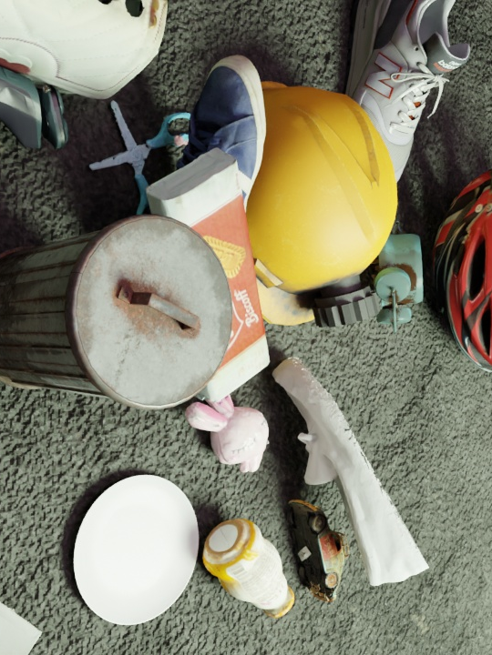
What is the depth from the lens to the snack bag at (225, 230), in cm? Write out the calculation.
Edge pixels: (185, 164), (242, 385)
Physical size parallel to the image plane: about 19.5 cm
Size in the image = sqrt((242 - 185)^2 + (385 - 164)^2) = 228 px
Focal length: about 840 px
Depth = focal length * physical size / size in the image = 840 * 19.5 / 228 = 71.8 cm
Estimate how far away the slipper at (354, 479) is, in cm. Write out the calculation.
Edge pixels: (277, 366), (400, 581)
Physical size parallel to the image plane: about 25.2 cm
Size in the image = sqrt((400 - 277)^2 + (581 - 366)^2) = 248 px
Depth = focal length * physical size / size in the image = 840 * 25.2 / 248 = 85.4 cm
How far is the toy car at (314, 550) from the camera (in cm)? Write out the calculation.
Edge pixels: (305, 501), (330, 602)
Physical size parallel to the image plane: about 11.0 cm
Size in the image = sqrt((330 - 305)^2 + (602 - 501)^2) = 104 px
Depth = focal length * physical size / size in the image = 840 * 11.0 / 104 = 88.8 cm
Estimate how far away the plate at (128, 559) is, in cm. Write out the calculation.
Edge pixels: (136, 474), (136, 624)
Physical size parallel to the image plane: about 13.8 cm
Size in the image = 624 - 474 = 150 px
Depth = focal length * physical size / size in the image = 840 * 13.8 / 150 = 77.3 cm
